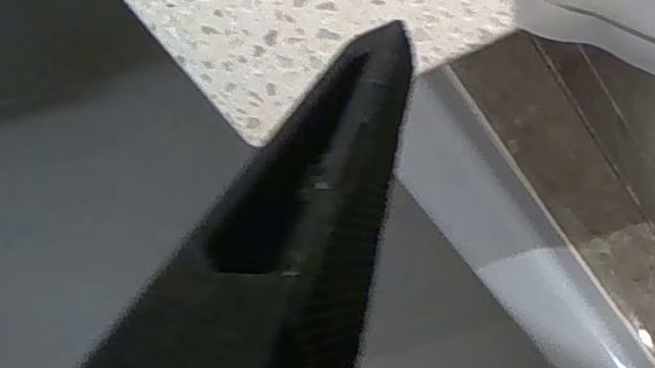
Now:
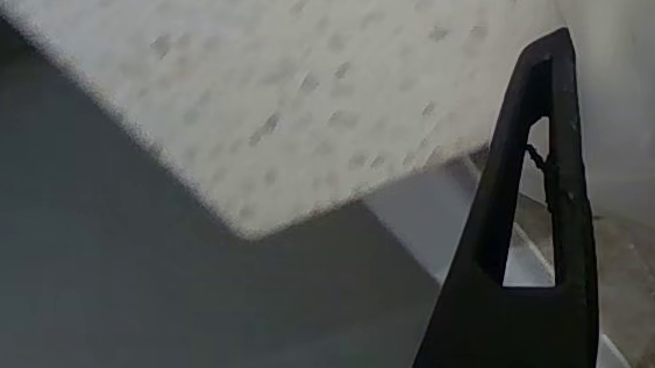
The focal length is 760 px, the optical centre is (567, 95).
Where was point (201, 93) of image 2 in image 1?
[214, 8]
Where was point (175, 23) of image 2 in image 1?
out of view
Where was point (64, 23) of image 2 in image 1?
out of view
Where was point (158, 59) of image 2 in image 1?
out of view
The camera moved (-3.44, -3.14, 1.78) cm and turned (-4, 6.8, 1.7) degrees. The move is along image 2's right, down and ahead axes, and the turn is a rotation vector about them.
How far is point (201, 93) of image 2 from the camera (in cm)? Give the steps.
Match in image 1: (214, 8)
Lens distortion: small
Without the rotation = (214, 8) rotated by (4, -6.8, -1.7) degrees = (89, -41)
Disparity in y = -41 − 93 = -134 px
Pixels from centre = -41 − 95 = -136 px
Depth = (focal length × move down − pixels from centre × move ahead) ÷ disparity = (760 × (-3.14) − (-136) × 1.78) ÷ (-134) = (-2386.4 − (-242.08)) ÷ (-134) = -2144.32 ÷ (-134) = 16.0 cm
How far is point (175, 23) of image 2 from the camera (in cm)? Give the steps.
Match in image 1: out of view, so can't triangulate
Depth ≈ 14.9 cm
